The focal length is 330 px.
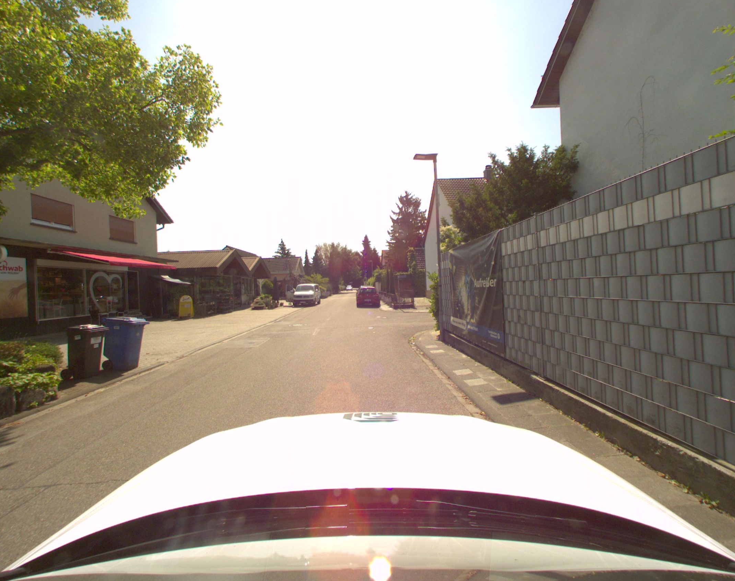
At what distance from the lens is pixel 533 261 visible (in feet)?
14.3

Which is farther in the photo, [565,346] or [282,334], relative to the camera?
[282,334]

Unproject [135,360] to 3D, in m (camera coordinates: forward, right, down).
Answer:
(7.09, -4.97, 1.47)

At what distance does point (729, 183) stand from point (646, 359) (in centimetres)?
137

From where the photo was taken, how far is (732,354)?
2.09m

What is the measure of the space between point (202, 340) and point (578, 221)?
1112 cm

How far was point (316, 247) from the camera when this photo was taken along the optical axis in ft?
246

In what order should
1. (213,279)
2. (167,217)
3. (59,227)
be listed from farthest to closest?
(213,279)
(167,217)
(59,227)

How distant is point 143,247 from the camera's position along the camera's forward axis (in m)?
19.9

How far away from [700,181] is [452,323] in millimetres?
5991

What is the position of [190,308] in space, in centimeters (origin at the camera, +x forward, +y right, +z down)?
(1964, -1050, 105)

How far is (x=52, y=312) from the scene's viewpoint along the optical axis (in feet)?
49.3

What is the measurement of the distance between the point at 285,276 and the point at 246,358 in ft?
147

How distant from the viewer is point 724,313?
2.12 m

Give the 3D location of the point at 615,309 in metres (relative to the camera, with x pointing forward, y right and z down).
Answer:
(3.02, 2.24, 0.17)

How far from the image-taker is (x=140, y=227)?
774 inches

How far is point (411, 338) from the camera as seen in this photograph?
9.73 metres

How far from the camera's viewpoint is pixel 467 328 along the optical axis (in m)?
7.08

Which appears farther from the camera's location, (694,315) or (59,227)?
(59,227)

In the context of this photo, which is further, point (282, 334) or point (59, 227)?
point (59, 227)

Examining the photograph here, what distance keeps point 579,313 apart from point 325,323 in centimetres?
1164

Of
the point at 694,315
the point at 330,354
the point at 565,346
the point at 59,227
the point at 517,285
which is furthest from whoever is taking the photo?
the point at 59,227

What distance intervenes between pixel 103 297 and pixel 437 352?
2277cm
